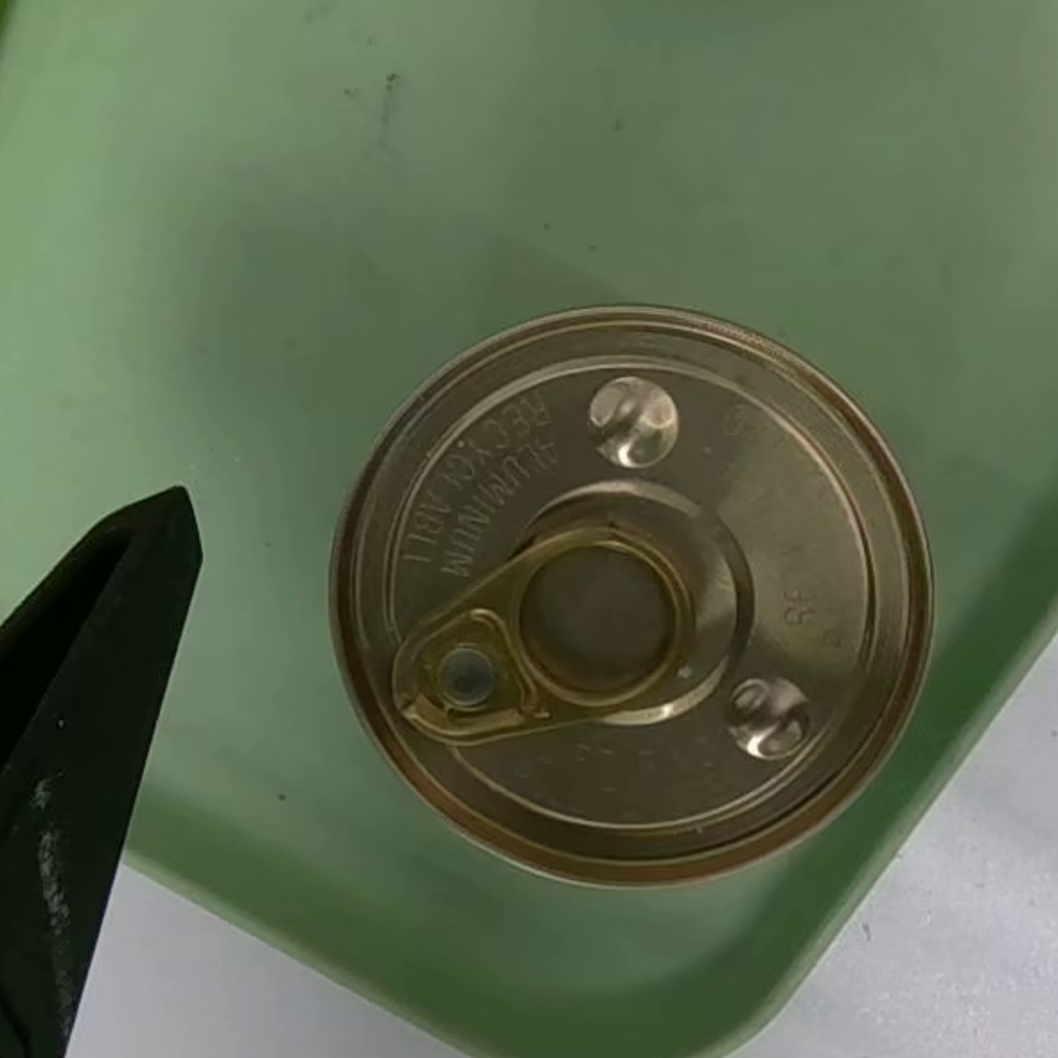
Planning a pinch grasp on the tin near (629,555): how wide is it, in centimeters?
Something like 6.8 cm.
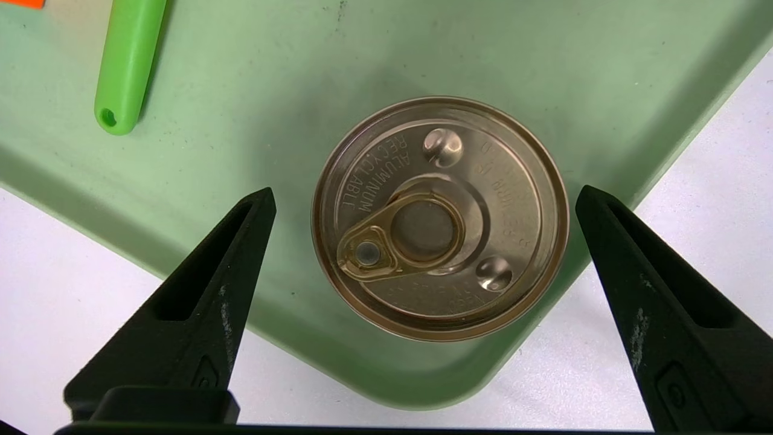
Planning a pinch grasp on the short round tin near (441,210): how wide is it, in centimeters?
Something like 7.3 cm.
